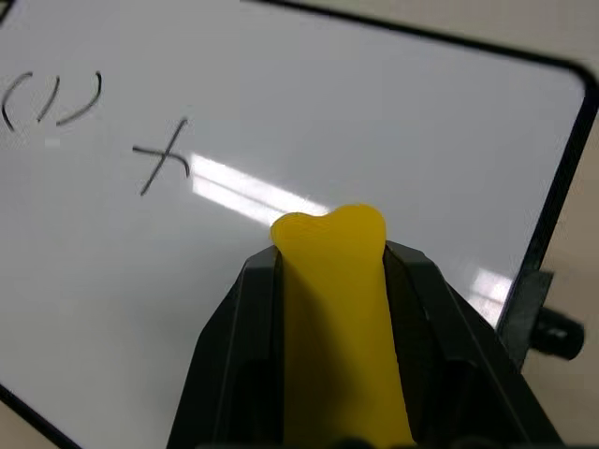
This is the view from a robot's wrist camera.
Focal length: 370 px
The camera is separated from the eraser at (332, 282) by 9.3cm.
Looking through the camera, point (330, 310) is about 9.1cm away.
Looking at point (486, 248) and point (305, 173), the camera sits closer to point (486, 248).
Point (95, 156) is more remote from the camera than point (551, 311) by 6.1cm.
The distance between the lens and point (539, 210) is 11.2cm.
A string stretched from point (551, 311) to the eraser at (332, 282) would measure 6.2cm.
